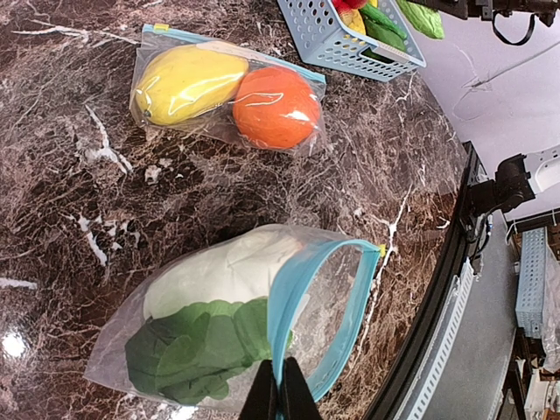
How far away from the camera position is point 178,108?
19.8 centimetres

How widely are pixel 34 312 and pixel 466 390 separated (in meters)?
0.63

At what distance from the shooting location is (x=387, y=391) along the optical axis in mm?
299

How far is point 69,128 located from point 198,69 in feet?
0.36

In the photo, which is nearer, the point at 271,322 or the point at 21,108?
the point at 271,322

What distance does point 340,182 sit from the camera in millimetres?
332

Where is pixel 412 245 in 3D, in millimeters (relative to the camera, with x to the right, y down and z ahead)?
(193, 47, 382)

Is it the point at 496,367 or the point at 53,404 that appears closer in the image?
the point at 53,404

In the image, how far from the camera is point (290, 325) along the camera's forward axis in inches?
3.28

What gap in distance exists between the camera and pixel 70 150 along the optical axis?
0.19m

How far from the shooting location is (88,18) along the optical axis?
0.698 feet

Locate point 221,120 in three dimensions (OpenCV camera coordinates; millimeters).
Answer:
(-47, -84, 268)

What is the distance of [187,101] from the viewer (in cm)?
19.9

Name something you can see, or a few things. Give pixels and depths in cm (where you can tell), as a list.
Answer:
- open zip-top bag (332, 306)
- orange-red ball (273, 107): 22.2 cm

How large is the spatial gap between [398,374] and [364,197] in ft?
0.75

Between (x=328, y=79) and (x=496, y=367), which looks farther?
(x=496, y=367)

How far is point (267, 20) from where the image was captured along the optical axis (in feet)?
1.12

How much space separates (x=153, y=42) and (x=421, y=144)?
1.444 ft
